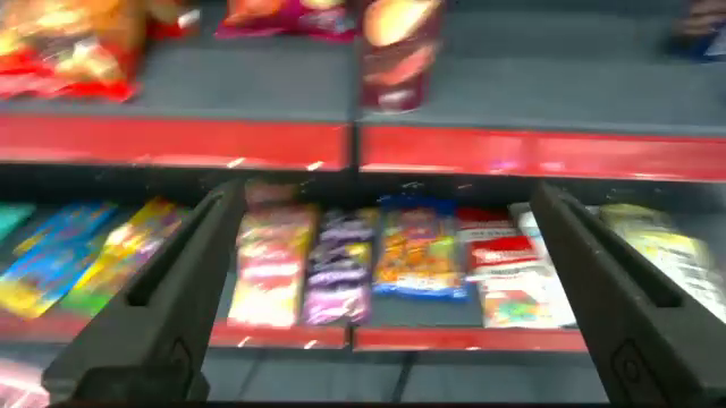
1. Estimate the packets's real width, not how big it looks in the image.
4.6 inches
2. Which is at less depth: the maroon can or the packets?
the maroon can
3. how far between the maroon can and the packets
18.1 inches
